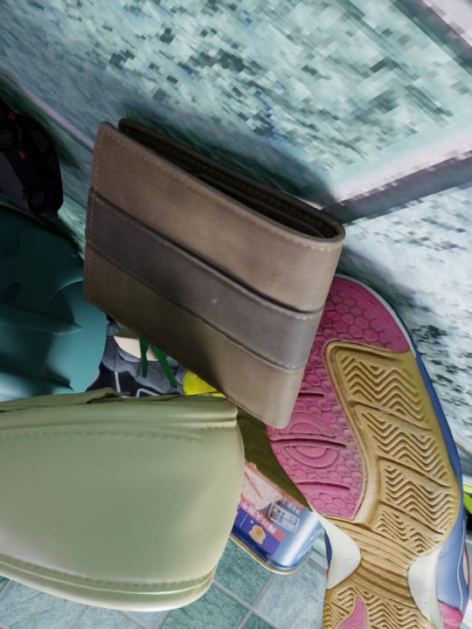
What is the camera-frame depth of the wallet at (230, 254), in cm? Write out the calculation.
Edge pixels: (87, 211), (320, 322)
Actual size across the view ≈ 11.1 cm
Size in the image = √((320 − 87)² + (322 − 211)²) = 258 px
Focal length ≈ 800 px
Distance from the camera = focal length × actual size / size in the image = 800 × 11.1 / 258 = 34.4 cm
